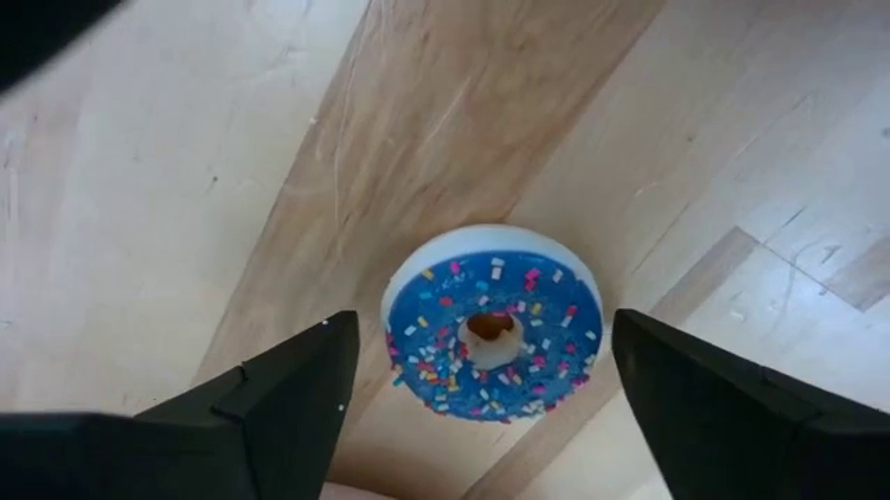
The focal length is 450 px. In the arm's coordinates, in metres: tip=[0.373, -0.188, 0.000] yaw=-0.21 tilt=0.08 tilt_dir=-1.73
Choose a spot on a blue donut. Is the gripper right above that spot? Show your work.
Blue donut: pixel (518, 284)
Spot straight below the gripper: (490, 333)
Offset right in the image ≈ 0.004 m
Offset up in the image ≈ 0.019 m
Image right, in the arm's axes = (cos(yaw), sin(yaw)) = (cos(-0.21), sin(-0.21)) = (0.978, -0.208)
Image up, in the arm's axes = (-sin(yaw), cos(yaw)) = (0.208, 0.978)
Move = offset right × image right + offset up × image up = 0.004 × (0.978, -0.208) + 0.019 × (0.208, 0.978) = (0.008, 0.018) m
Target = tip + move = (0.373, -0.188) + (0.008, 0.018) = (0.381, -0.170) m
Length of the move = √(0.008² + 0.018²) = 0.01970 m
Lined up (within 0.02 m)? 0.01970 < 0.02, so yes
